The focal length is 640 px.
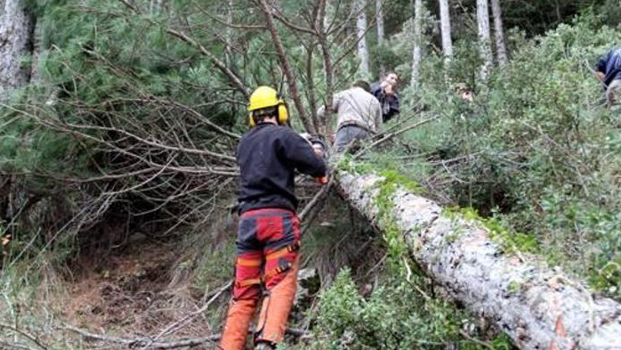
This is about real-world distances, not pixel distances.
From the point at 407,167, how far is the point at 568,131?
167 centimetres

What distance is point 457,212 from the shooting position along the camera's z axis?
12.5ft

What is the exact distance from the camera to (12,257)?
6768 mm

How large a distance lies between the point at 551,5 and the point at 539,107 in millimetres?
17821

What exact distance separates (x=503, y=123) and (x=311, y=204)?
1.96m

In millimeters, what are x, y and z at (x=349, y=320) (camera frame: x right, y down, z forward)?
(214, 800, 3557)

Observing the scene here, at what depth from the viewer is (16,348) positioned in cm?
358

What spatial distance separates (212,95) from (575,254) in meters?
4.67

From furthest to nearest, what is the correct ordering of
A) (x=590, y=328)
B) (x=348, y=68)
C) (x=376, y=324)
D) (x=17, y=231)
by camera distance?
(x=348, y=68)
(x=17, y=231)
(x=376, y=324)
(x=590, y=328)

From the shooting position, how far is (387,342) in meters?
3.45

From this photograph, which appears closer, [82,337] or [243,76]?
[82,337]

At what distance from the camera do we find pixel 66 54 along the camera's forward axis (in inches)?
248

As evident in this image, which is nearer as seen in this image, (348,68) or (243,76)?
(243,76)

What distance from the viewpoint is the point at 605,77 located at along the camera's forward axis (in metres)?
7.52

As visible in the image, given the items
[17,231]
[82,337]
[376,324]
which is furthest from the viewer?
[17,231]

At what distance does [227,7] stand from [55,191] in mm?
2779

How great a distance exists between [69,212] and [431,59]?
451cm

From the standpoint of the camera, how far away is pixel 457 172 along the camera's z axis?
5.68 m

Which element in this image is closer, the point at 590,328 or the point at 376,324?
the point at 590,328

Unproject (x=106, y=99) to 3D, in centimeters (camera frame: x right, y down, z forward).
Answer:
(-205, -76, 648)

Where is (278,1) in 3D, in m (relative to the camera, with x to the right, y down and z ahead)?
(-0.31, -1.68, 6.20)

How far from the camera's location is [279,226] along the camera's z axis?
4983 mm

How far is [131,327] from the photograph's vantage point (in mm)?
5786
